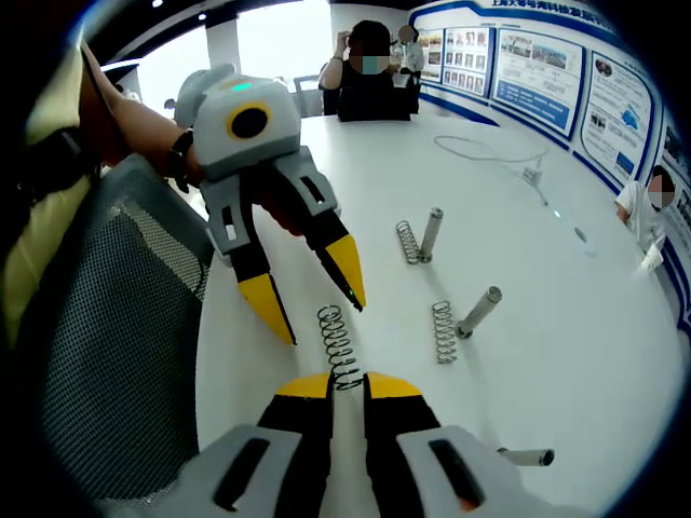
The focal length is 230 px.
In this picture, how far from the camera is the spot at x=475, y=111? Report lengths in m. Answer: 2.138 meters
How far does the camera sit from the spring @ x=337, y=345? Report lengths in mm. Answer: 167 millimeters
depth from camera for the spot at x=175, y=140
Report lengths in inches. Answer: 6.3 inches
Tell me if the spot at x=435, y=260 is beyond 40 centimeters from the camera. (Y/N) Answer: N
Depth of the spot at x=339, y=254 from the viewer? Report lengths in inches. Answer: 5.6 inches
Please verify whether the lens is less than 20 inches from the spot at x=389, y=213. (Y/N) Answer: Y
